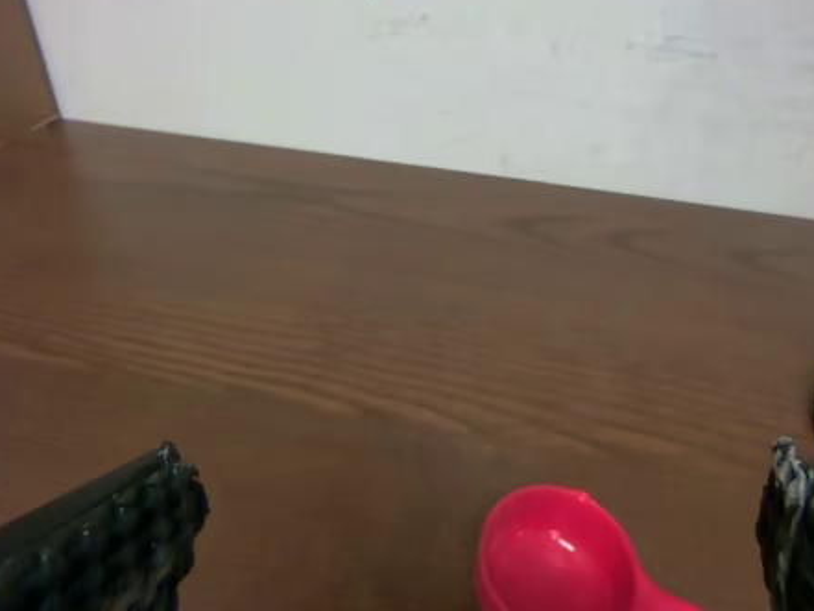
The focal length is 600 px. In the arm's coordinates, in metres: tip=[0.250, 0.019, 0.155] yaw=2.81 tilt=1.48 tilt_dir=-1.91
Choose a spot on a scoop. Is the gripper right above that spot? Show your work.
Scoop: at (558, 556)
Where the gripper would land: below the picture
Gap right in the picture ≈ 0.042 m
Gap up in the picture ≈ 0.089 m
Picture right, in the arm's axes = (cos(yaw), sin(yaw)) = (cos(2.81), sin(2.81)) = (-0.946, 0.326)
Picture up, in the arm's axes = (-sin(yaw), cos(yaw)) = (-0.326, -0.946)
Move = gap right · picture right + gap up · picture up = 0.042 · (-0.946, 0.326) + 0.089 · (-0.326, -0.946) = (-0.069, -0.071) m
New position = tip + move = (0.250, 0.019) + (-0.069, -0.071) = (0.181, -0.052) m
Distance to move = √((-0.069)² + (-0.071)²) = 0.099 m
Lined up (within 0.02 m)? 0.099 ≥ 0.02, so no
